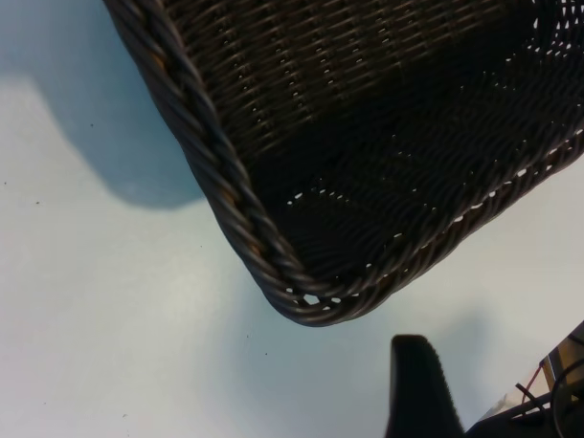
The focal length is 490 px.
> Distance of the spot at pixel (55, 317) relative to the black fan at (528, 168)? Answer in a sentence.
I don't see any black fan in this image.
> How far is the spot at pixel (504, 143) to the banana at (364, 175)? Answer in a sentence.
No banana in view, so I can't say.
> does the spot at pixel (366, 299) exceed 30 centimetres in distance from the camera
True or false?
False.
